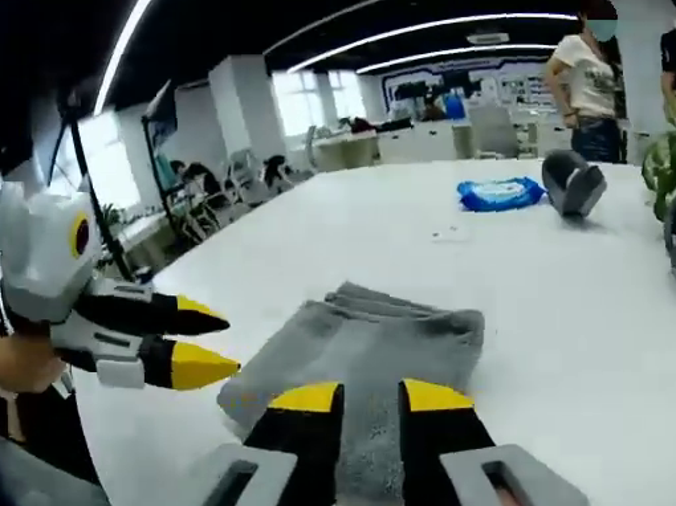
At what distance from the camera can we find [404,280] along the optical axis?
0.362 meters

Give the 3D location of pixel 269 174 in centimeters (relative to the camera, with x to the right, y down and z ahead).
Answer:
(-89.5, -101.9, 347.5)

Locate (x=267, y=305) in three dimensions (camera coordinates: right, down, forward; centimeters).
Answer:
(-10.5, 7.6, 39.9)

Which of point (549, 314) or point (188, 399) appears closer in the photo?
point (549, 314)

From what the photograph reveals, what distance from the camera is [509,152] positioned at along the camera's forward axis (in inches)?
65.83

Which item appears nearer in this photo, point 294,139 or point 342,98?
point 294,139

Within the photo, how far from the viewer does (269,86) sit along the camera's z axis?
13.585ft

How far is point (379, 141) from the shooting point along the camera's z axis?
106.66 inches

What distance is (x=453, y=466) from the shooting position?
47 millimetres

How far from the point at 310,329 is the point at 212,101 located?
5513 mm

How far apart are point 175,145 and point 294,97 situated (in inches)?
101.03

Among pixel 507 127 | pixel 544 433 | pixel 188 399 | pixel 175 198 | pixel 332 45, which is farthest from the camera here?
pixel 332 45

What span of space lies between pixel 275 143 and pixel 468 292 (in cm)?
466.2

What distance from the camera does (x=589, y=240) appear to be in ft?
0.985

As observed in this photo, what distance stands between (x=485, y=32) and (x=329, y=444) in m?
6.774

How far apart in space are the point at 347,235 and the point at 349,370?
353 mm

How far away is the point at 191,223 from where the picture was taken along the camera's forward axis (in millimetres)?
2140

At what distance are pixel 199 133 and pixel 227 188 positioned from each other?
150.2 centimetres

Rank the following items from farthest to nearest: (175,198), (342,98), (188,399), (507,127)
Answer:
(342,98), (175,198), (507,127), (188,399)

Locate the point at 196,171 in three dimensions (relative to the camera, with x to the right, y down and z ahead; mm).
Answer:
(-1605, -914, 2791)

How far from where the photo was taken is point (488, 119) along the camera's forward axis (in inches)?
69.13

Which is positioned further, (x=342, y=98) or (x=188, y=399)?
(x=342, y=98)

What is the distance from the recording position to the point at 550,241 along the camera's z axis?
0.333 metres
